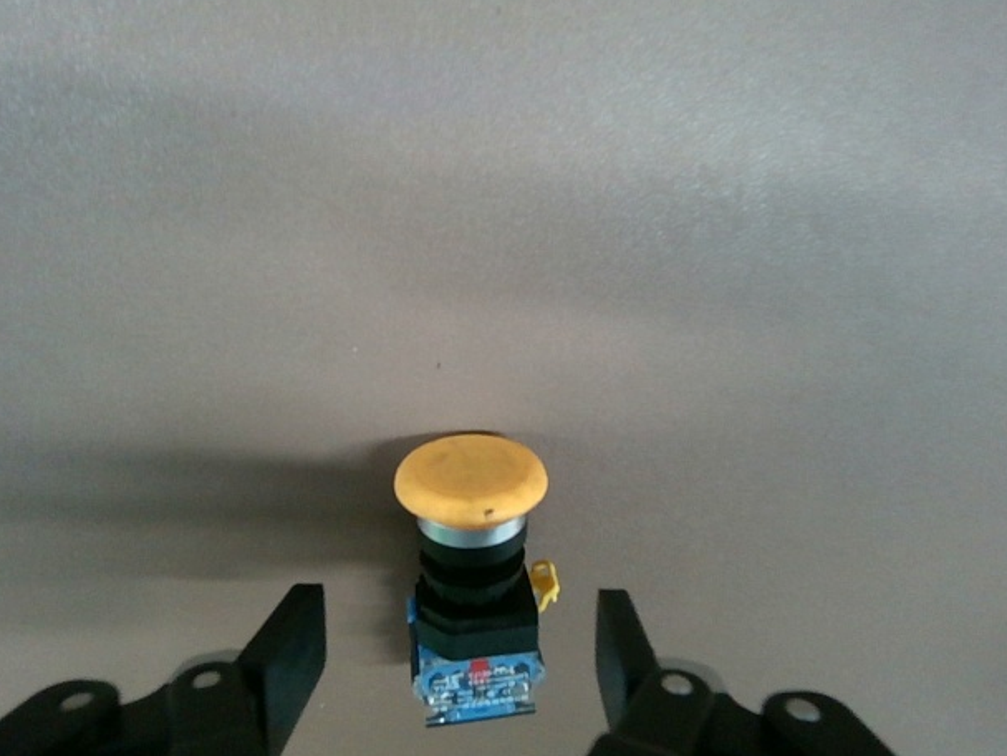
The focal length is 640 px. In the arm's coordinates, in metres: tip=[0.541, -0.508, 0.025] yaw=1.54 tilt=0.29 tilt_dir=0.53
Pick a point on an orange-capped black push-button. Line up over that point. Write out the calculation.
Orange-capped black push-button: at (472, 564)
Going straight down, the gripper lands at: (459, 636)
Gap right in the image ~ 0.004 m
Gap up in the image ~ 0.022 m
Image right, in the arm's axes = (cos(yaw), sin(yaw)) = (cos(1.54), sin(1.54)) = (0.031, 1.000)
Image up, in the arm's axes = (-sin(yaw), cos(yaw)) = (-1.000, 0.031)
Move = gap right * image right + gap up * image up = 0.004 * (0.031, 1.000) + 0.022 * (-1.000, 0.031) = (-0.022, 0.005) m
New position = tip + move = (0.541, -0.508) + (-0.022, 0.005) = (0.519, -0.503) m
Length of the move = sqrt((-0.022)**2 + 0.005**2) = 0.023 m
Lined up before the move (within 0.02 m)? 0.023 >= 0.02, so no
